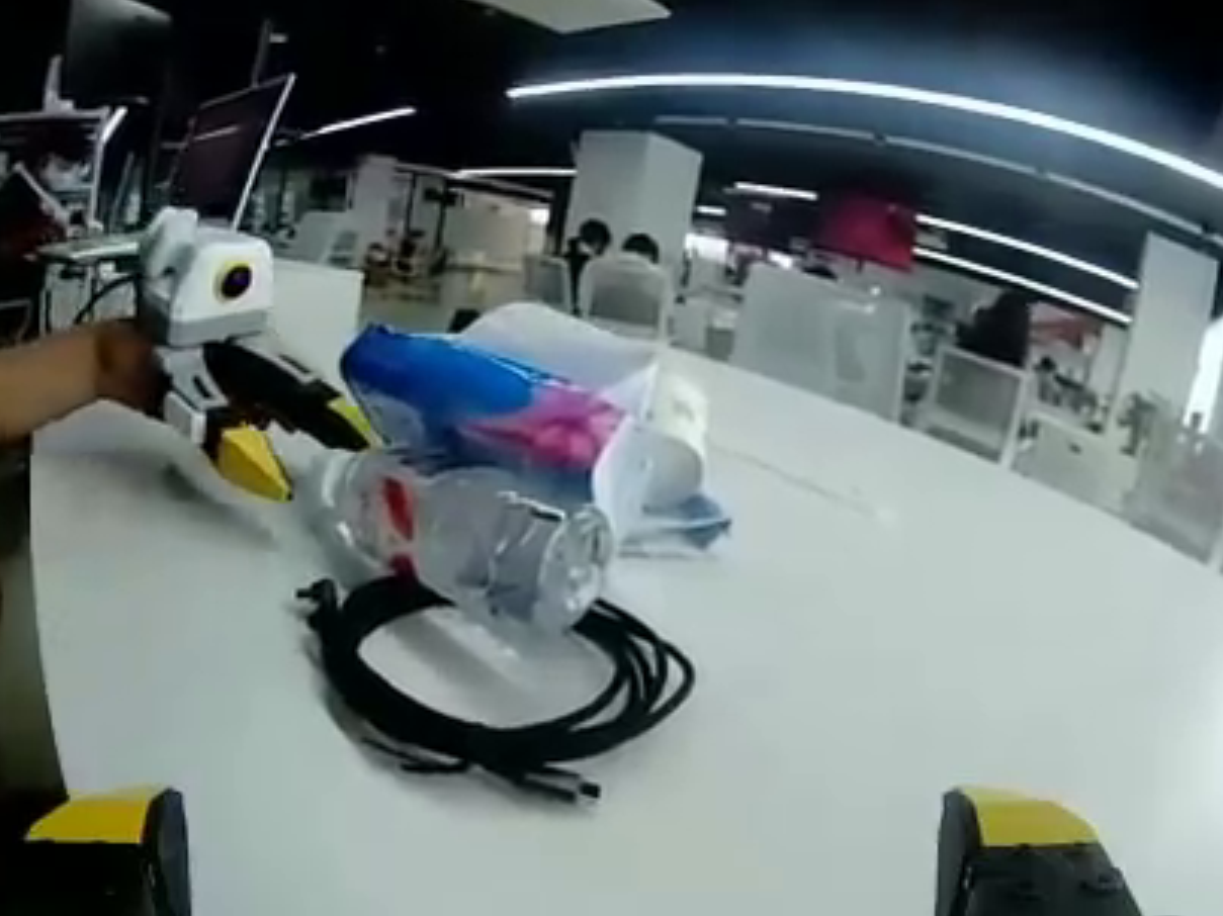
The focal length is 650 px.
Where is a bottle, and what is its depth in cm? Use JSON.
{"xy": [523, 562], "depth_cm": 24.0}
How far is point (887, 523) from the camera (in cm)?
49.7
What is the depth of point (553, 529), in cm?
23.7
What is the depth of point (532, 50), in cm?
340.8
